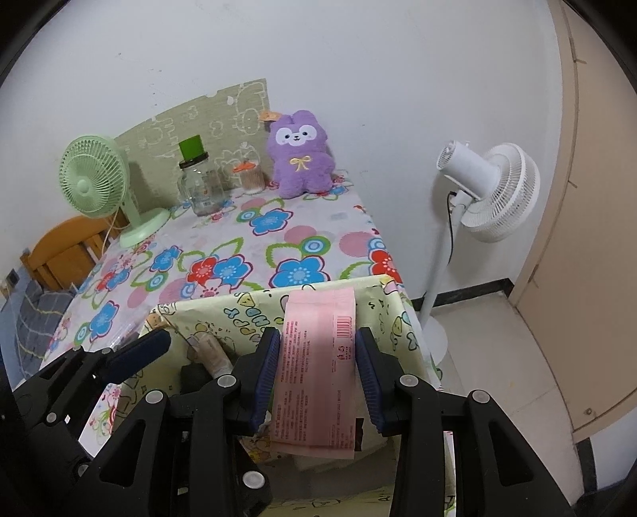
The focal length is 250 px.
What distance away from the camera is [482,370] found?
815 mm

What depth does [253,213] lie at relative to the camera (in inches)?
18.95

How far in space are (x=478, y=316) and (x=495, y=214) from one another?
0.778m

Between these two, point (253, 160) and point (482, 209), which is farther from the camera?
point (253, 160)

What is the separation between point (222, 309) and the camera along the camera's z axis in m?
0.171

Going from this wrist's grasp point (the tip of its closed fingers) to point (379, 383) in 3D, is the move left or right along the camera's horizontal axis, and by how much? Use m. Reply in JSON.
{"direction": "right", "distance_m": 0.021}

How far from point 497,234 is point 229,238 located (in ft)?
1.943

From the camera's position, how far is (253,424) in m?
0.065

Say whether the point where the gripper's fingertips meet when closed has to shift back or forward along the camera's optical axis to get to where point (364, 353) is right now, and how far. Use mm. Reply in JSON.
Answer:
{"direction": "back", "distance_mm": 31}

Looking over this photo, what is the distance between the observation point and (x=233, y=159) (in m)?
0.576

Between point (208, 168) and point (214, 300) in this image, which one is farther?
point (208, 168)

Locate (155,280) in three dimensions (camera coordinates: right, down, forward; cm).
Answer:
(-28.2, 1.4, 36.5)

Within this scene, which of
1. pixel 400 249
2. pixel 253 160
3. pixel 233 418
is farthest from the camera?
pixel 400 249

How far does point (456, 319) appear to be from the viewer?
1.033 metres

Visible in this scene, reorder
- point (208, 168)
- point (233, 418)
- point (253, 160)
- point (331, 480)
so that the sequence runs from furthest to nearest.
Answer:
point (253, 160) > point (208, 168) > point (331, 480) > point (233, 418)

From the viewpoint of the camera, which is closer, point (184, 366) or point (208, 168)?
point (184, 366)

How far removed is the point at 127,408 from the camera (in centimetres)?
11.0

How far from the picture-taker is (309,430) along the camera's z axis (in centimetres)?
9.4

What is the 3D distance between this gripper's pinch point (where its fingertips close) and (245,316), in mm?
71

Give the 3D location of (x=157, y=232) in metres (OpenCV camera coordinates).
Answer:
(-0.399, -0.100, 0.515)

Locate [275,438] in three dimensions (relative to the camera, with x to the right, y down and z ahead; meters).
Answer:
(-0.019, 0.076, 0.093)

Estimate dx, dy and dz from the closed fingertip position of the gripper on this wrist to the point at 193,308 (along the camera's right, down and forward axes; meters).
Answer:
(-0.095, -0.009, 0.041)

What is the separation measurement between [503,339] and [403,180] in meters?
0.897

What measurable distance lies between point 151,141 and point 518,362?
5.253 ft

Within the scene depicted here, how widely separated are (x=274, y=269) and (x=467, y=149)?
0.517 metres

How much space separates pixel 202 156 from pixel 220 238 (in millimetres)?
196

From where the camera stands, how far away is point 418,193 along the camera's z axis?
68.3 centimetres
